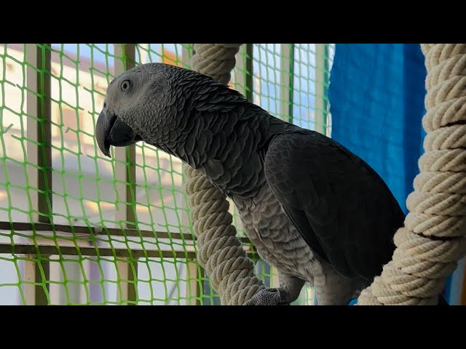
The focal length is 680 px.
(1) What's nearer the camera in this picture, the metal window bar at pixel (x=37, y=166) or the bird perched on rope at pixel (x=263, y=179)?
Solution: the bird perched on rope
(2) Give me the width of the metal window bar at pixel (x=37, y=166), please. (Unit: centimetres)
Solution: ~2.6 cm
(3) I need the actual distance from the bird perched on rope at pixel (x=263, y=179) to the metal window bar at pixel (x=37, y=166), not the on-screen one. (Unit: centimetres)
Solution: ~30.2 cm
